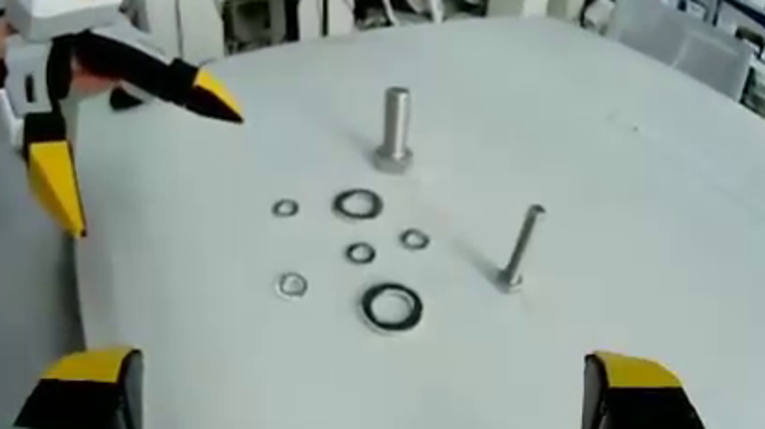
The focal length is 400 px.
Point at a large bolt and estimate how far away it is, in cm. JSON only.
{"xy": [394, 157], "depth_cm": 31.7}
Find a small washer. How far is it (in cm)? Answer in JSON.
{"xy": [353, 204], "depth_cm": 28.4}
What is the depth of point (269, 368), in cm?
17.9
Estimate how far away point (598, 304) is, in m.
0.20
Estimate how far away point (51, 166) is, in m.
0.15
